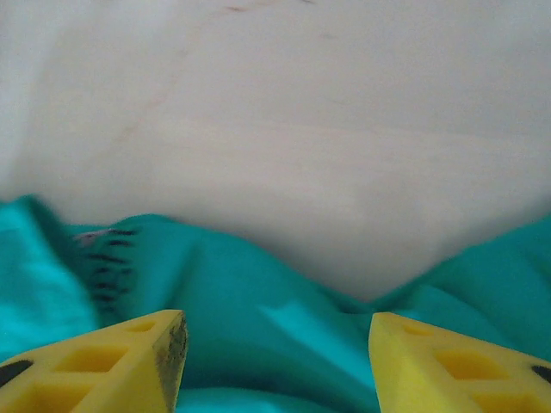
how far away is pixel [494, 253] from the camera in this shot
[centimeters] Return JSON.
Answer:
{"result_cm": 14.0}
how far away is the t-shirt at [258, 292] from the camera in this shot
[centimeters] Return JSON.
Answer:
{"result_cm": 16.4}
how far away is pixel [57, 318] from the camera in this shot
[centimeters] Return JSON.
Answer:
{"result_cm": 14.8}
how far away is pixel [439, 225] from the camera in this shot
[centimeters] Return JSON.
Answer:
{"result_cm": 16.6}
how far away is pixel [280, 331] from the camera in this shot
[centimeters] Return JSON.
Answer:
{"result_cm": 16.0}
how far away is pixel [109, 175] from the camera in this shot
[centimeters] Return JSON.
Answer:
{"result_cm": 22.5}
